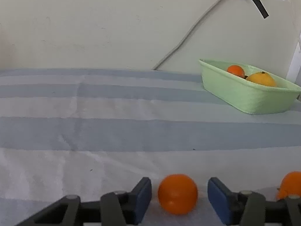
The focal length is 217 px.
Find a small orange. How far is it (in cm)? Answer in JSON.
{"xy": [177, 194], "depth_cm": 13.7}
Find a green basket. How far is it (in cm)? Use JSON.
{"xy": [253, 101], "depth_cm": 32.1}
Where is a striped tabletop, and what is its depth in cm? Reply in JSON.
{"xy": [90, 136], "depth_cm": 20.9}
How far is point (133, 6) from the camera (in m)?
0.39
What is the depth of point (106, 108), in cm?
26.5
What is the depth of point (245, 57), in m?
0.55
